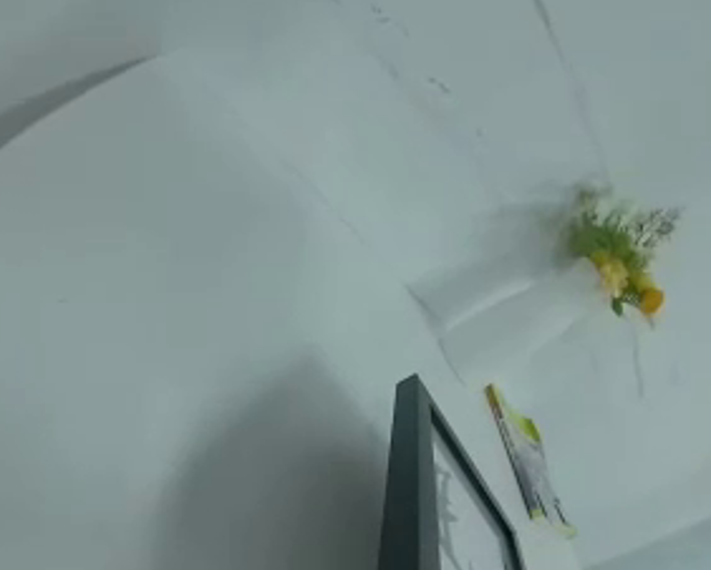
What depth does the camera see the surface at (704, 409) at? about 90.2cm
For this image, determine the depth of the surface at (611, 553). about 161.2cm
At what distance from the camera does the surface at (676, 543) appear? about 139.7cm
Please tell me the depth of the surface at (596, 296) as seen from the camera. about 45.0cm
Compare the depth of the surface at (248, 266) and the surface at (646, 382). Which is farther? the surface at (646, 382)
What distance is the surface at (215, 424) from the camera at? about 16.2cm
